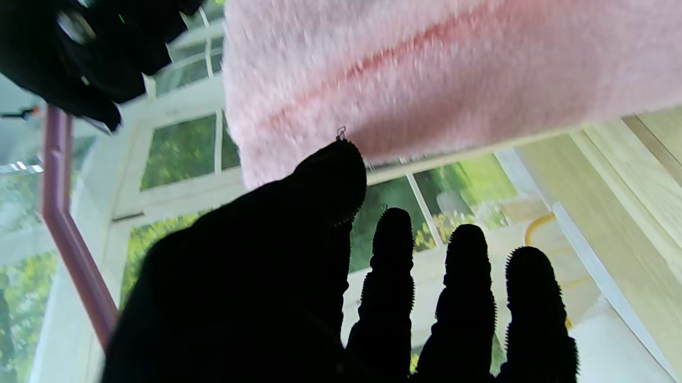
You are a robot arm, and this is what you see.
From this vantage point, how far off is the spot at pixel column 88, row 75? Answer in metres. 0.154 metres from the camera.
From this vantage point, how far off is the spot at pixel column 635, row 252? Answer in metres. 0.321 metres from the camera.
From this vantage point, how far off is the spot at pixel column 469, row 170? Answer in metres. 0.594 metres from the camera.
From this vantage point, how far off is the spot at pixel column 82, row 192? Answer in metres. 0.649 metres from the camera.
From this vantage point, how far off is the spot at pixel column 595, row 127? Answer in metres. 0.312 metres from the camera.
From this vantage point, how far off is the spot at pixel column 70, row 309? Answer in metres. 0.512 metres from the camera.
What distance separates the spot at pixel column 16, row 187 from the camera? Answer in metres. It's 0.666 metres away.
